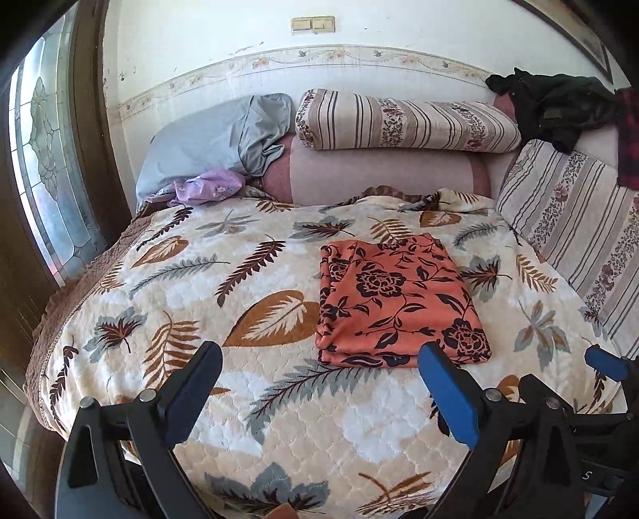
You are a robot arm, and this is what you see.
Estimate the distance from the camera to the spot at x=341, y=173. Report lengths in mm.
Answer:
I'd say 699 millimetres.
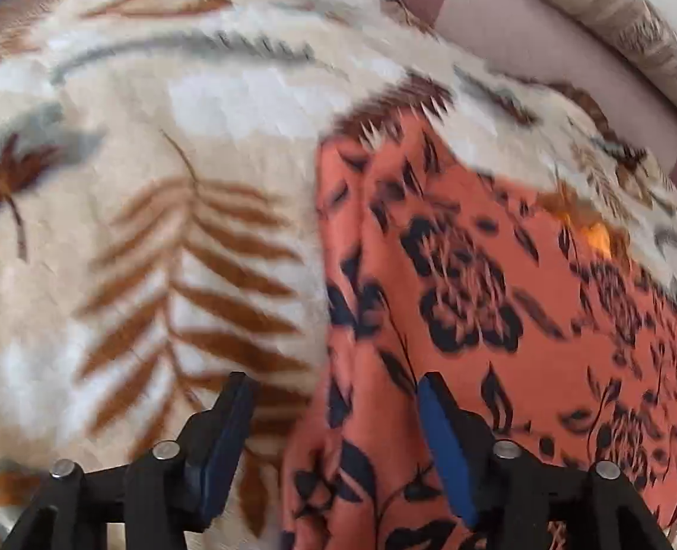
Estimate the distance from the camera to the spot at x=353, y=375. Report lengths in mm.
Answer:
I'd say 129 millimetres.
